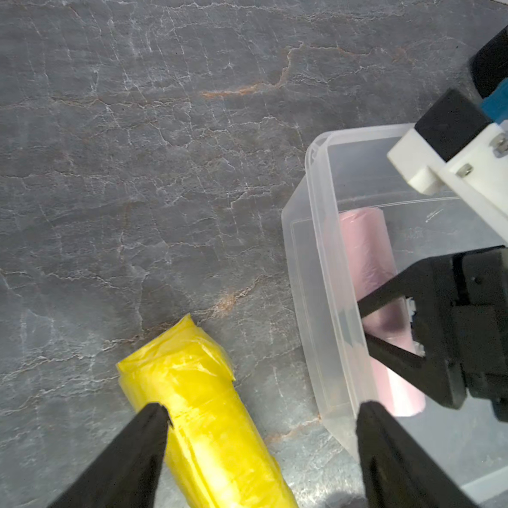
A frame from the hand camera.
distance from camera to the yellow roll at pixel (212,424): 164 mm
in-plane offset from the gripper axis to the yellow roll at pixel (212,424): left: 25 mm, down: 67 mm
